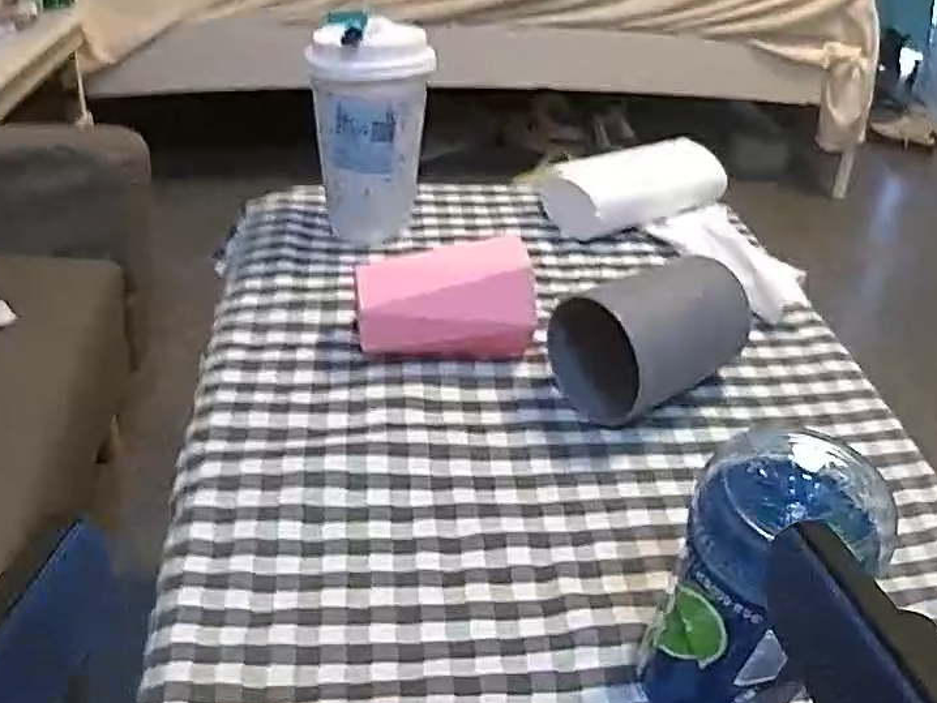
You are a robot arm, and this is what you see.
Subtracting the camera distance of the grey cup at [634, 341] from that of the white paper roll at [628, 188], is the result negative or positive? Positive
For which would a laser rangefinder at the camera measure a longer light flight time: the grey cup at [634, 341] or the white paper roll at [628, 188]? The white paper roll
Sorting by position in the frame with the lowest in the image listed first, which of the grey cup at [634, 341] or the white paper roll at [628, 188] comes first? The grey cup
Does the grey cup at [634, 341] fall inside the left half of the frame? No
